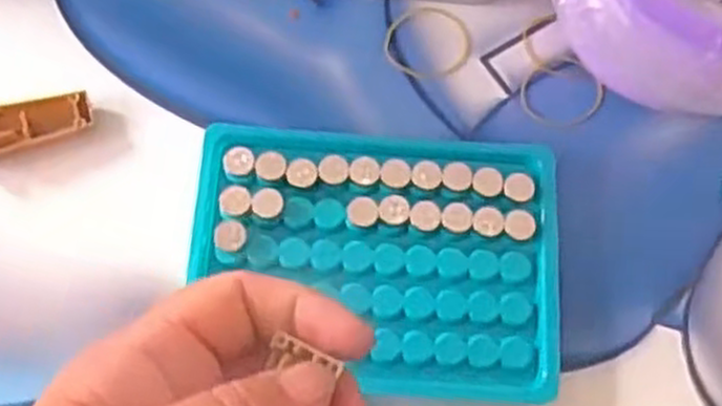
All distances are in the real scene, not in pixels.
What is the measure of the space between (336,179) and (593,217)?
0.101 meters

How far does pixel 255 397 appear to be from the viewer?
205mm

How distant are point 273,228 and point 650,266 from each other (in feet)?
0.472

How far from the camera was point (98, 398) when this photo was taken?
0.203m

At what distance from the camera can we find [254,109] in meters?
0.326

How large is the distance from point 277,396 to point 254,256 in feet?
0.320

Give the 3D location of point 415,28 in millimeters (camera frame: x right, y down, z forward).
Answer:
(22, -73, 344)

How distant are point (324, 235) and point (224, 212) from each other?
0.123 feet

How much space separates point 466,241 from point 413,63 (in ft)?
0.265

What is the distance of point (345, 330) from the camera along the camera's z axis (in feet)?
0.759

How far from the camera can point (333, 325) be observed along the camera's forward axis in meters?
0.232

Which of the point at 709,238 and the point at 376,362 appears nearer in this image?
the point at 376,362

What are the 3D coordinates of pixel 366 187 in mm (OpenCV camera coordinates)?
(2, -6, 306)

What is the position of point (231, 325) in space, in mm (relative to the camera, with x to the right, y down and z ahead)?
(-36, 34, 232)

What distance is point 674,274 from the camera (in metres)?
0.315

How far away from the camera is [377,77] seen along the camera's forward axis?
33.6 cm

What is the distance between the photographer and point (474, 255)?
0.999ft

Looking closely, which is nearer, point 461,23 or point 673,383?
point 673,383

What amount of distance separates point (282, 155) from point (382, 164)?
0.037 m

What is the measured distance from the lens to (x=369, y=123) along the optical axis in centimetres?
33.0

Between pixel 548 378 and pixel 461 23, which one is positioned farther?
pixel 461 23
